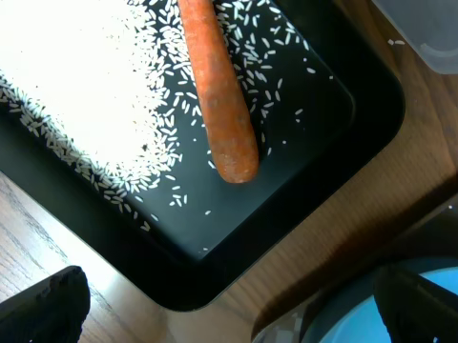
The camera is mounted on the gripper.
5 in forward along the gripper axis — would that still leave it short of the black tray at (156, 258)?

no

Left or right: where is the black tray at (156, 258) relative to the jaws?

Left, as far as I can tell.

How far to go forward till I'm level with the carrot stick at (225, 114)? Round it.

It's 10 cm.

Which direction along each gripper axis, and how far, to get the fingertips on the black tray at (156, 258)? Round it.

Shift 5 cm left, 7 cm down and 9 cm forward.

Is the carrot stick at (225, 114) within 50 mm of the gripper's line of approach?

yes

